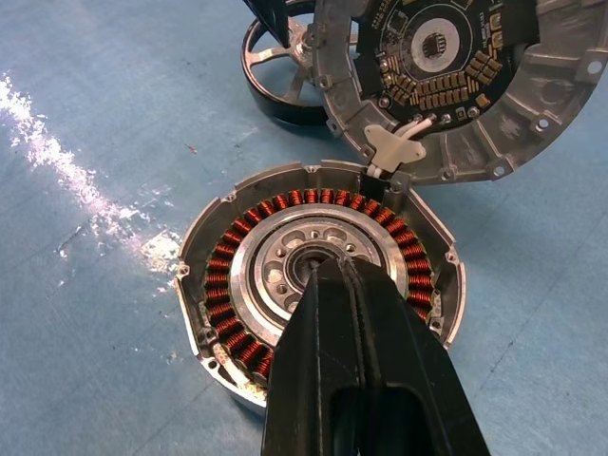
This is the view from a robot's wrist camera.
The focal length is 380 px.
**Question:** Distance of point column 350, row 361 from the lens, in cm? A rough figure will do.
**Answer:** It's about 6 cm away.

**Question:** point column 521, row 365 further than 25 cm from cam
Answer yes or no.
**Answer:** no

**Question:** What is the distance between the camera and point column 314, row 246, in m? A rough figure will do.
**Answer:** The camera is 0.14 m from point column 314, row 246.

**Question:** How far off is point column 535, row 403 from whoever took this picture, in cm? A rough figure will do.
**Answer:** Point column 535, row 403 sits about 13 cm away.

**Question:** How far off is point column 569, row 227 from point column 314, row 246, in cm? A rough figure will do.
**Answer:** 12 cm or so.

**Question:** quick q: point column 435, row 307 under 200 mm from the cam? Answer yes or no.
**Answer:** yes

